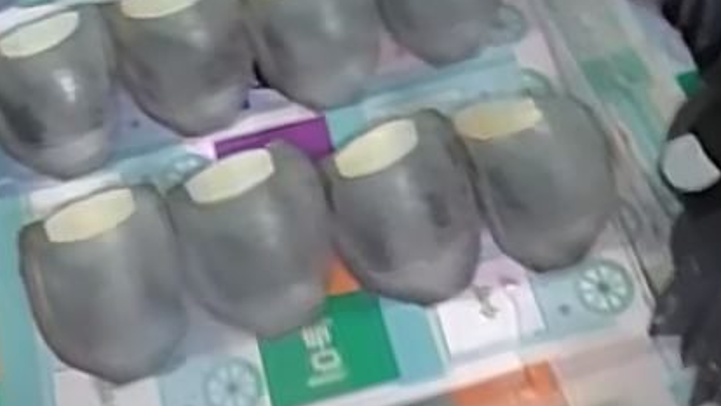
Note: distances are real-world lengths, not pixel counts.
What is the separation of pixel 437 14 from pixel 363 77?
8.2cm

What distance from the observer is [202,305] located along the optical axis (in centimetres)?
75.1

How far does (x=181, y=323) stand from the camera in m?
0.75

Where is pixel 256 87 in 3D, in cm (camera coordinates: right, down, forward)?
(-7.9, -8.8, 84.4)

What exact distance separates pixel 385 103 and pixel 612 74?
0.590ft

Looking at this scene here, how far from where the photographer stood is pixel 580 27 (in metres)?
0.88

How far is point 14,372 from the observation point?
750mm

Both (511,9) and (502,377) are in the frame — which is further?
(511,9)

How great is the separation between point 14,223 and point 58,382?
125mm

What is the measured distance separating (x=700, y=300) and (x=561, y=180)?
14.9cm

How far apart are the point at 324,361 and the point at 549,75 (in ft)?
0.94

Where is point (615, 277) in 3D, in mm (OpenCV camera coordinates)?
(178, 52, 771)

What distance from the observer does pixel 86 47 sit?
0.84m

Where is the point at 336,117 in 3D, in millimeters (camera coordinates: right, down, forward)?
(-18, -65, 841)

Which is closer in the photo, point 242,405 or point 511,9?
point 242,405

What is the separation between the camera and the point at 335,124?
843 mm

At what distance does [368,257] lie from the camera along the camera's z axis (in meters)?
0.77

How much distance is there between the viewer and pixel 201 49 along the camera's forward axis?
2.827ft

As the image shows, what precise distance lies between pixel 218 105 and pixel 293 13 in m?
0.09

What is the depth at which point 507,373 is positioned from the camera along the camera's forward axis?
2.415ft

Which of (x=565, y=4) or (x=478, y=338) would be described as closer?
(x=478, y=338)
